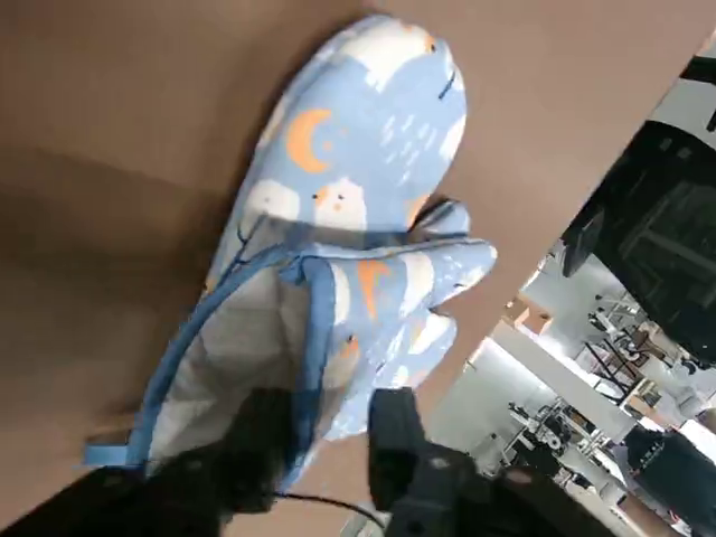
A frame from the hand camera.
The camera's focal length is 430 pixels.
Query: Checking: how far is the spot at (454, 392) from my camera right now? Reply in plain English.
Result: The photo places the spot at (454, 392) at a depth of 123.1 in.
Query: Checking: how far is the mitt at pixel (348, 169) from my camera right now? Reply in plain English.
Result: The photo places the mitt at pixel (348, 169) at a depth of 7.1 in.
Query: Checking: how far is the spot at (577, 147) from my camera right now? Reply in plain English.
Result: The photo places the spot at (577, 147) at a depth of 13.9 in.
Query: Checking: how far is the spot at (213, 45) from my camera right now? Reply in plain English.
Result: The photo places the spot at (213, 45) at a depth of 5.6 in.
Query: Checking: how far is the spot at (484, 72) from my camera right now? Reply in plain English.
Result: The photo places the spot at (484, 72) at a depth of 9.1 in.
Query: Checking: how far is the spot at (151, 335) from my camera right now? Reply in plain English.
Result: The photo places the spot at (151, 335) at a depth of 7.6 in.
